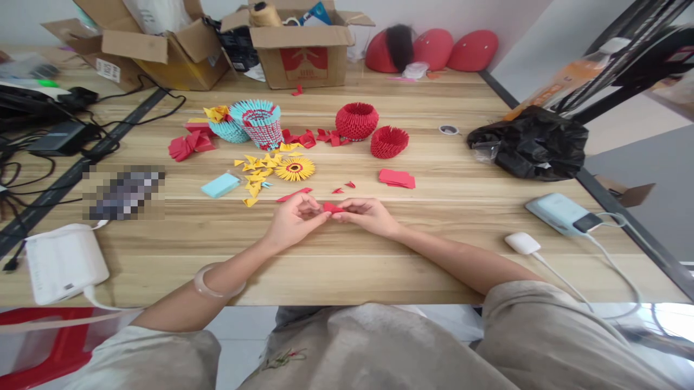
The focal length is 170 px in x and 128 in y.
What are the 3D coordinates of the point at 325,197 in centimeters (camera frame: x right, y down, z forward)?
(-3.2, -0.3, 35.9)

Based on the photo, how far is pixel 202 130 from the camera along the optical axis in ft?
1.374

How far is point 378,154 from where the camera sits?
39.9cm

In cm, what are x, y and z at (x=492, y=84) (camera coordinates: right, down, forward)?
(57.6, -57.0, 63.4)

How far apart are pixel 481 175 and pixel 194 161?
687 mm

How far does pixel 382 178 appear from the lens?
38.3 cm

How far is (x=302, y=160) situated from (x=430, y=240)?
331 millimetres

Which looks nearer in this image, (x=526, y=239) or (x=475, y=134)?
(x=526, y=239)

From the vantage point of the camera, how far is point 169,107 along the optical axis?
483 mm

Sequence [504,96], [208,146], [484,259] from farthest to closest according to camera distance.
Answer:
1. [504,96]
2. [208,146]
3. [484,259]

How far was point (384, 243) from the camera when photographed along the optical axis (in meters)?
0.310

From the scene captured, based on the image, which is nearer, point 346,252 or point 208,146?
point 346,252

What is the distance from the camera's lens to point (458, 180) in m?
0.397

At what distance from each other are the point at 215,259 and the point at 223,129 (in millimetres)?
363

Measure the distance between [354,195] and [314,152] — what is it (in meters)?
0.180

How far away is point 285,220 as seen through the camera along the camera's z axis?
0.237 m

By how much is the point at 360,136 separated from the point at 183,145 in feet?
1.407

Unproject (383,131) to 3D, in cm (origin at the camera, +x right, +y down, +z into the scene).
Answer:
(10.0, -20.4, 38.5)

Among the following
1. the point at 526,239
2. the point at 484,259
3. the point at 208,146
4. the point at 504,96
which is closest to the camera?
the point at 484,259

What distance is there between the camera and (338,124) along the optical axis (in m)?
0.403

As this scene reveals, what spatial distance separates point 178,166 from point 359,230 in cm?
45.8

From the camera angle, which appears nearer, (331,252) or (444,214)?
(331,252)

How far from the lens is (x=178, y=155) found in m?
0.398
